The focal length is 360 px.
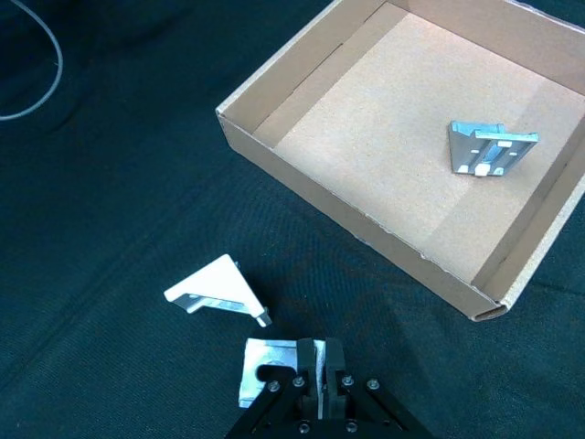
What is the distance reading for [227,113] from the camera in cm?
23.3

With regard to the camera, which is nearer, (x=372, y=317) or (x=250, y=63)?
(x=372, y=317)

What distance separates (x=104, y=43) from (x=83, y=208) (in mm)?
163

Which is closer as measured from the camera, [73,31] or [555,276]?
[555,276]

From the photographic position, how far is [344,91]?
0.912 ft

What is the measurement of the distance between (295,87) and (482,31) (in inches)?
6.04

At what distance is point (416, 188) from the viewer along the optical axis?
0.24 m

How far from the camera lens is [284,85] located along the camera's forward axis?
10.49 inches

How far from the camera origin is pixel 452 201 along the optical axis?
23.6 cm

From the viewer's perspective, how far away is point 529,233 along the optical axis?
20.8 cm

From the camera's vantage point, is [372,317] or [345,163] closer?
[372,317]

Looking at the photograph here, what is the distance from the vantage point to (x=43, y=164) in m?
0.27

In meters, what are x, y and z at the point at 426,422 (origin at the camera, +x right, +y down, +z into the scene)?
(0.071, 0.107, 0.189)

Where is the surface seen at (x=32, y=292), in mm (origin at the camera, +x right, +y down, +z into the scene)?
(-167, 46, 229)

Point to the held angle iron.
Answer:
[257,358]

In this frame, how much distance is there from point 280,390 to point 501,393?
0.452 ft

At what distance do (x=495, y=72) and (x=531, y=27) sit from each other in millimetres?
34

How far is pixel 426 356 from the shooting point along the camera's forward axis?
0.20m
